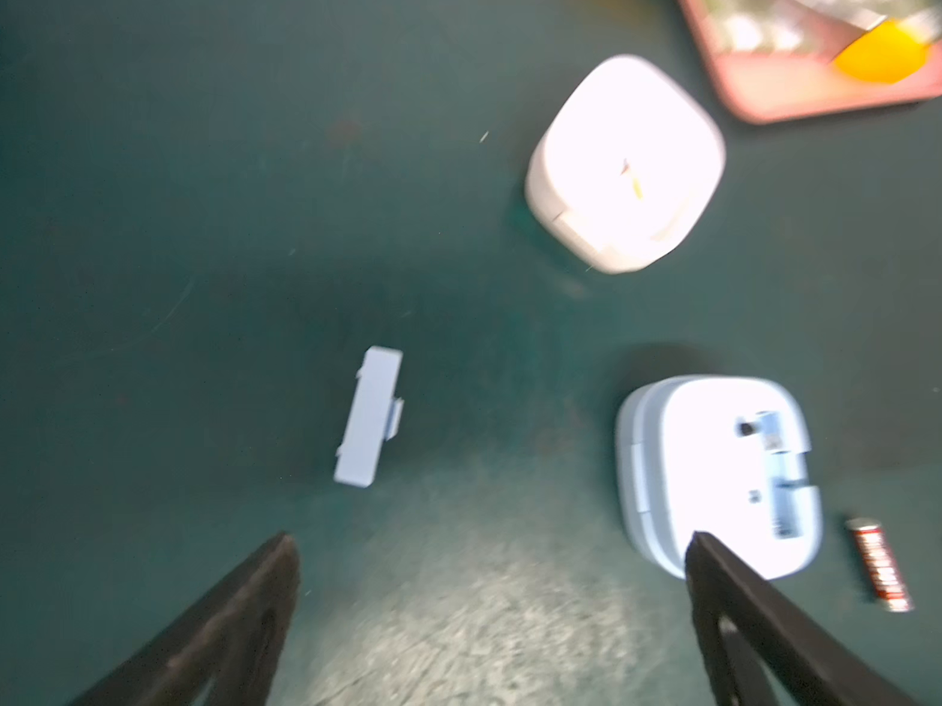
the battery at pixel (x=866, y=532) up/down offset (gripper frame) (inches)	4.8 down
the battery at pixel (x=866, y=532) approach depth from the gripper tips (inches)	4.1
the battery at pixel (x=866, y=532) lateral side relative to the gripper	right
